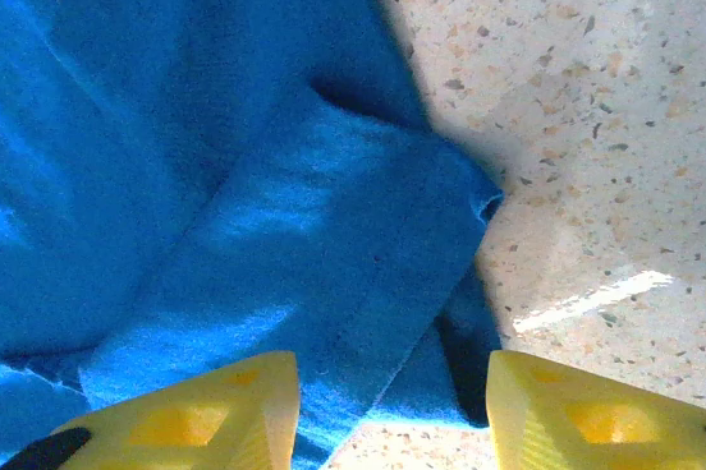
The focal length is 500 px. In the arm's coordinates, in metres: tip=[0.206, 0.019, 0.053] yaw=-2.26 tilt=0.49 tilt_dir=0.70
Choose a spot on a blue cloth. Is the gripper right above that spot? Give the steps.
Blue cloth: at (216, 183)
Spot straight below the gripper: (465, 273)
Gap right in the image ≈ -0.078 m
Gap up in the image ≈ 0.012 m
Image right, in the arm's axes = (cos(yaw), sin(yaw)) = (cos(-2.26), sin(-2.26)) = (-0.636, -0.772)
Image up, in the arm's axes = (-sin(yaw), cos(yaw)) = (0.772, -0.636)
Move = gap right × image right + gap up × image up = -0.078 × (-0.636, -0.772) + 0.012 × (0.772, -0.636) = (0.059, 0.053) m
Target = tip + move = (0.206, 0.019) + (0.059, 0.053) = (0.265, 0.072) m
Distance to move = √(0.059² + 0.053²) = 0.079 m
Lined up (within 0.02 m)? 0.079 ≥ 0.02, so no
